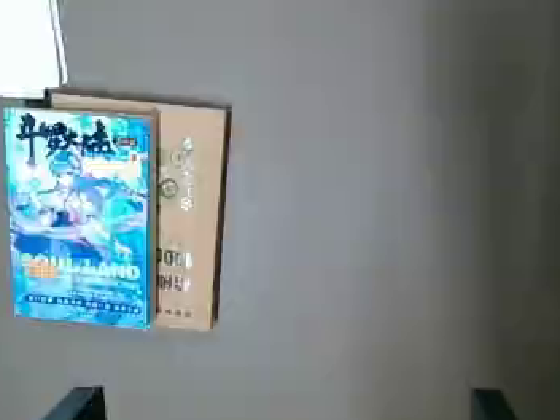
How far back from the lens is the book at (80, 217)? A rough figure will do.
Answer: Roughly 616 mm from the viewpoint.
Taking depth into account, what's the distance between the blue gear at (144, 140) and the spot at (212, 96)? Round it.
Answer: I don't see a blue gear.
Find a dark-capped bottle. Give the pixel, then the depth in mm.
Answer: I can't answer that: there isn't a dark-capped bottle in the photo.
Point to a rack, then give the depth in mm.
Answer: I don't see a rack.
